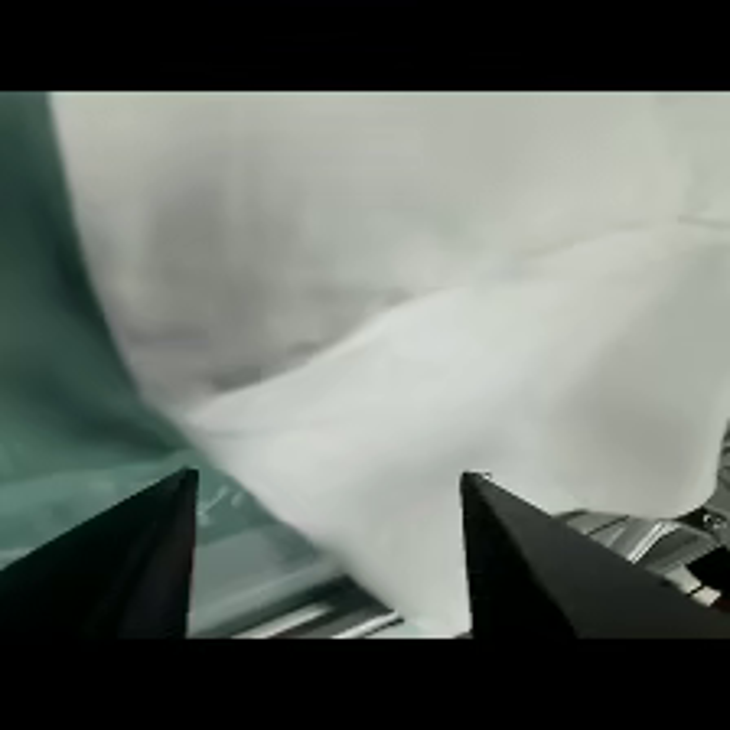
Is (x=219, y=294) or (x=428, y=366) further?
(x=428, y=366)

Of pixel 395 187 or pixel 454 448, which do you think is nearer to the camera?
pixel 395 187

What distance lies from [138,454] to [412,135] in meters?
0.09

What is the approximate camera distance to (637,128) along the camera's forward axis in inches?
7.29

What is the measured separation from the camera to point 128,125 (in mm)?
118

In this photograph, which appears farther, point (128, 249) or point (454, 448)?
point (454, 448)

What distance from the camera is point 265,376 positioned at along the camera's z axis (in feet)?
0.58

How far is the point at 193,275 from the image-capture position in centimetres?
14.4

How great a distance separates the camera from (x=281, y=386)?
0.18 m

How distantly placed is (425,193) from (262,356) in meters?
0.05

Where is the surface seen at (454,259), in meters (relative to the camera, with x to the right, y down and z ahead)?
(0.027, -0.028, 0.182)

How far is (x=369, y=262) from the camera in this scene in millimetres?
167

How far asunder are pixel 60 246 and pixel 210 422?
0.06m

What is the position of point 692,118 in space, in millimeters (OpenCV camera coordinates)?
(88, -64, 195)

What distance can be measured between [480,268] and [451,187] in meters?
0.03

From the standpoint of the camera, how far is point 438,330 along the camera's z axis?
0.20 m

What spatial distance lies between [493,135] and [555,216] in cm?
3.9

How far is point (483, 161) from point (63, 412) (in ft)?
0.33

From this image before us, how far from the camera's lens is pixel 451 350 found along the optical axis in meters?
0.21

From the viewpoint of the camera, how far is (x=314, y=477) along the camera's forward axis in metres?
0.22

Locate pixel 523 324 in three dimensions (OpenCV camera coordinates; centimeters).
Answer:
(5.1, -1.5, 22.0)
